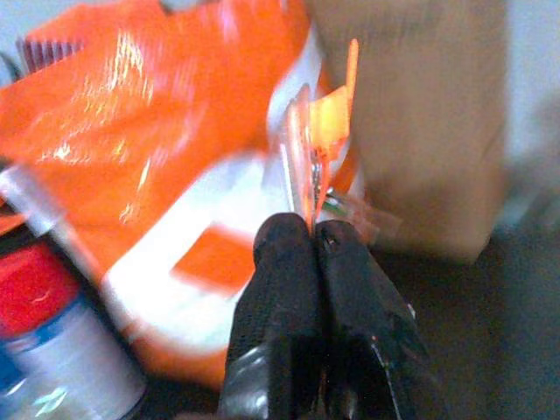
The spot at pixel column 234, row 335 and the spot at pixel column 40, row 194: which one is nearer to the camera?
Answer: the spot at pixel column 234, row 335
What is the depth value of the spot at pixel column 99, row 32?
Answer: 22.8cm
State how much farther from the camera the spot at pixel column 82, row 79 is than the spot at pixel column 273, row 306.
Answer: 16.7cm
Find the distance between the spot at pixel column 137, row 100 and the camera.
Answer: 23.8cm
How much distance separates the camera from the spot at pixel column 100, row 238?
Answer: 26.4cm
